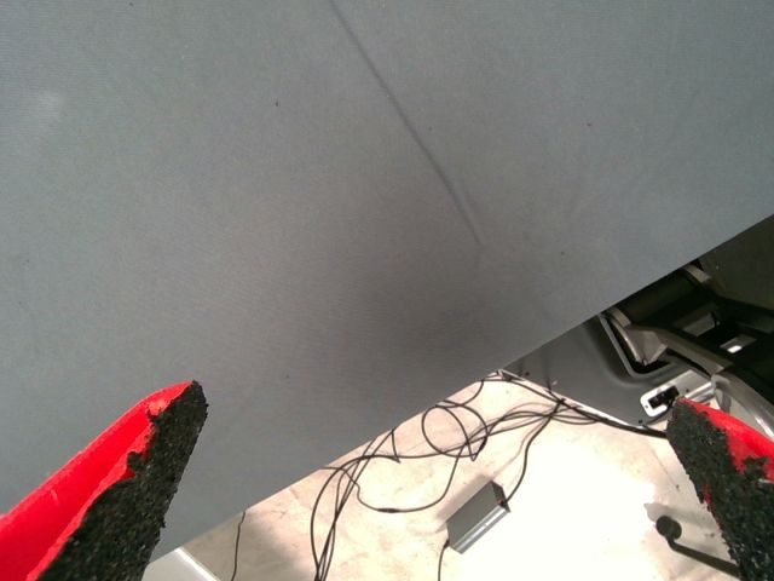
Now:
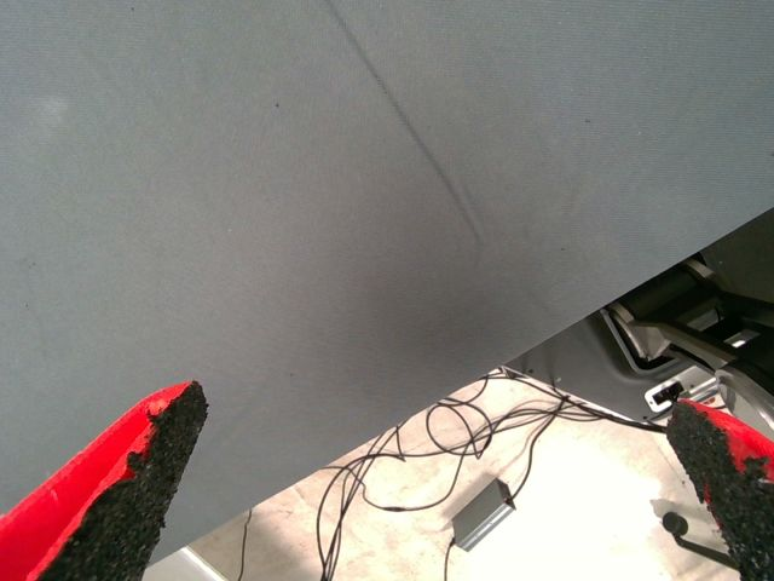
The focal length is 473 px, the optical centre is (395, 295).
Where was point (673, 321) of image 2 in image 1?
[669, 326]
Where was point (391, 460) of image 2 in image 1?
[386, 461]
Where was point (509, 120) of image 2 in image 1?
[511, 122]
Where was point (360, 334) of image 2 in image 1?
[358, 336]
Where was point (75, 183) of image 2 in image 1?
[71, 179]
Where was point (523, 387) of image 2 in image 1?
[518, 390]
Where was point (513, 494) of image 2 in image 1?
[507, 496]
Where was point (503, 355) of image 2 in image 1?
[502, 358]
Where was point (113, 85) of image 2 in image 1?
[110, 81]
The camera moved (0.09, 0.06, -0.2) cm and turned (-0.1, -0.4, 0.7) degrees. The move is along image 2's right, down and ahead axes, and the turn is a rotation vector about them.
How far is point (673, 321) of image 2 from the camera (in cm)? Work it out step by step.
Same point in image 1: (669, 326)
Lens distortion: small
With the camera's turn undone = (669, 326) rotated by (0.1, 0.4, -0.7) degrees = (674, 322)
Disparity in x = 674 - 673 = 1 px, too small to triangulate
Depth by eye ≈ 74.3 cm
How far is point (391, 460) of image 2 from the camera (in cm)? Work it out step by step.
Same point in image 1: (386, 461)
Lens distortion: small
With the camera's turn undone = (386, 461) rotated by (0.1, 0.4, -0.7) degrees = (391, 460)
Disparity in x = 391 - 391 = 0 px, too small to triangulate
Depth by eye ≈ 138.3 cm
